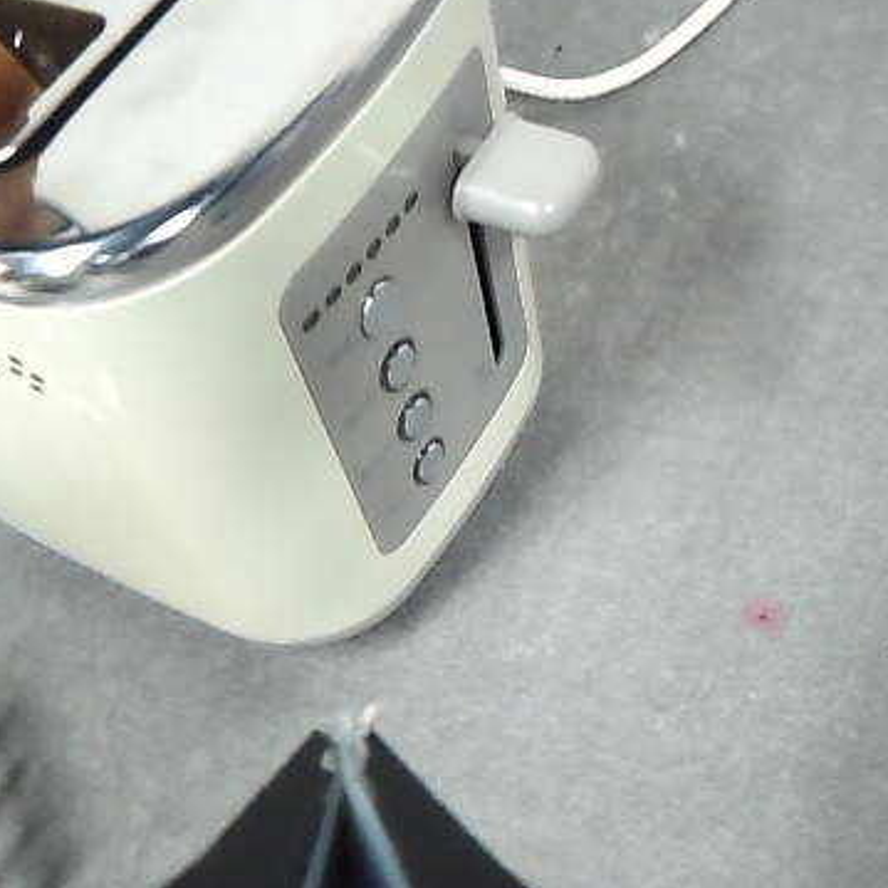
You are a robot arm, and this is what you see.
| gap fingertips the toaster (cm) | 11.9 |
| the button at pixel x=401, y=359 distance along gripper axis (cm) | 15.5 |
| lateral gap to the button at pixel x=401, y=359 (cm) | 1.0 to the right |
